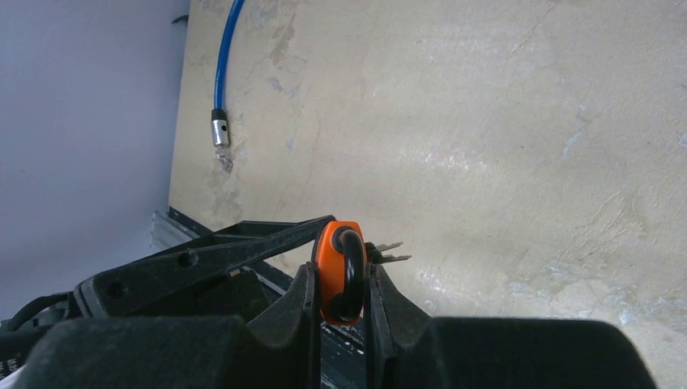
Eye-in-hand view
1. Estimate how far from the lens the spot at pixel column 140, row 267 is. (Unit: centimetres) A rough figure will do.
17 centimetres
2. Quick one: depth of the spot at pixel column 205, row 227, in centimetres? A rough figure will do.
63 centimetres
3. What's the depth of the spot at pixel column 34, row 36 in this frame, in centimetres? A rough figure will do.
53 centimetres
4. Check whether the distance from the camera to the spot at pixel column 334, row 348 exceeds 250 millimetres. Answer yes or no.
yes
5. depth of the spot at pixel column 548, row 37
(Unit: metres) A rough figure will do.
0.29 metres
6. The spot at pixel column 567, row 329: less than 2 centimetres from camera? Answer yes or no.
no
